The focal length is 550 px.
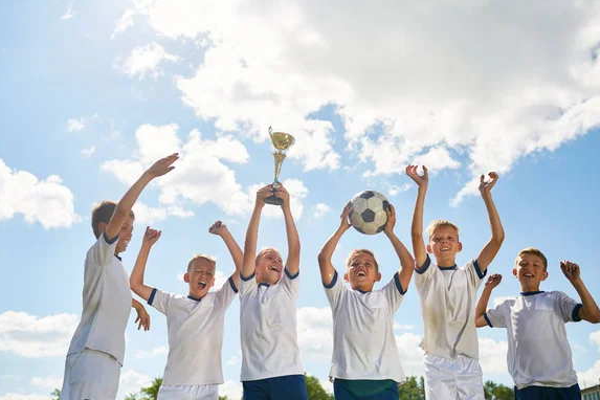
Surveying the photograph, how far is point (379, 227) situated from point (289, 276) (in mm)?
1239

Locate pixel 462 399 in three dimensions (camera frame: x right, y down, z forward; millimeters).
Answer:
(1783, 2192, 6117)

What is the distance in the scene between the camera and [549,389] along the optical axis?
7.01 m

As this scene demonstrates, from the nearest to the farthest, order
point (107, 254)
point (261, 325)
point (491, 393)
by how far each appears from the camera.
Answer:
point (107, 254) < point (261, 325) < point (491, 393)

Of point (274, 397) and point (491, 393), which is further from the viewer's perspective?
point (491, 393)

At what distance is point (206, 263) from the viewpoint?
292 inches

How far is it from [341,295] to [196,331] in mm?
1886

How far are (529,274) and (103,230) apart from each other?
5591 millimetres

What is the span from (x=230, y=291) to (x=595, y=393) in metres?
64.2

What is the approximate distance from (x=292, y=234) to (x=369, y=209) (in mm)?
968

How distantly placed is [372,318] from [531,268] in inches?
106

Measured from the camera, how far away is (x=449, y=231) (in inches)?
274

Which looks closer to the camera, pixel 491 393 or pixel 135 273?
pixel 135 273

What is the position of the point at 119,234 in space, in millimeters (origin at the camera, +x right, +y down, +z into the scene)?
(-1933, 366, 5934)

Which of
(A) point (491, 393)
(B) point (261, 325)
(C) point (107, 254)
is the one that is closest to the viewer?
(C) point (107, 254)

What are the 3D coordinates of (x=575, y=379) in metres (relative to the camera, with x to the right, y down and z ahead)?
(3.51, 2.29, 7.10)

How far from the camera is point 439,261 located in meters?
6.91

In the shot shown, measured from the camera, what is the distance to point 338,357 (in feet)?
20.6

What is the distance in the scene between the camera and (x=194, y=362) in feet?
22.1

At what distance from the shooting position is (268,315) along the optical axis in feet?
21.2

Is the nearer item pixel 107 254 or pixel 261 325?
pixel 107 254

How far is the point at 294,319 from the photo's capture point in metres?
6.60

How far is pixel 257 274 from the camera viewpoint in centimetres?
698
